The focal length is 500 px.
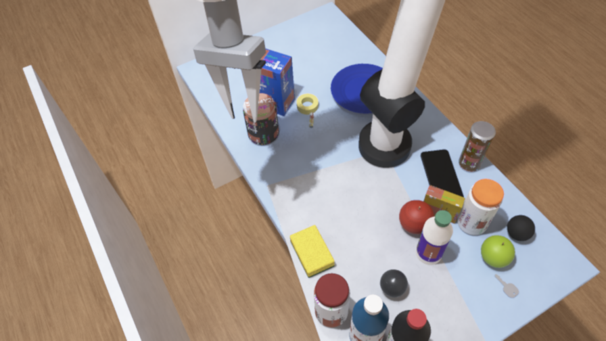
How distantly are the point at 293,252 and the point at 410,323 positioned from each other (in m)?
0.36

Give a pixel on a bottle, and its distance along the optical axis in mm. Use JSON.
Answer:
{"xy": [410, 327], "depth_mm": 820}

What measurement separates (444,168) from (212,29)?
0.69m

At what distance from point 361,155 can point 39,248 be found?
52.42 inches

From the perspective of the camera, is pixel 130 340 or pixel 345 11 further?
pixel 345 11

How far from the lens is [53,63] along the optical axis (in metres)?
2.41

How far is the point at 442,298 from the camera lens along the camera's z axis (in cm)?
103.0

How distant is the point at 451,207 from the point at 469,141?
162mm

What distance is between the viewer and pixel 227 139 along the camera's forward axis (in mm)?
1280

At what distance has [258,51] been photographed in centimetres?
77.2

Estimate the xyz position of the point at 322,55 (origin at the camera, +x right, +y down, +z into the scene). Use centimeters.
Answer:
(5.5, -32.9, 143.5)

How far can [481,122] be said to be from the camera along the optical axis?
1.11 metres

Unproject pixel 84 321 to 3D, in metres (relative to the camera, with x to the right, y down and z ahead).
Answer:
(-0.746, 0.513, 1.704)

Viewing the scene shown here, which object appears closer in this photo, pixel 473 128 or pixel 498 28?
pixel 473 128

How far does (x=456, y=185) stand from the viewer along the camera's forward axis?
116.9 cm

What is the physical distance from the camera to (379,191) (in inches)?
46.28

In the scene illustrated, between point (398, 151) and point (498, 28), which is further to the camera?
point (498, 28)

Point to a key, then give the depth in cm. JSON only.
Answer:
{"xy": [508, 287], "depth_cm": 103.5}

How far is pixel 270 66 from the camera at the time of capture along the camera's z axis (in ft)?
3.93
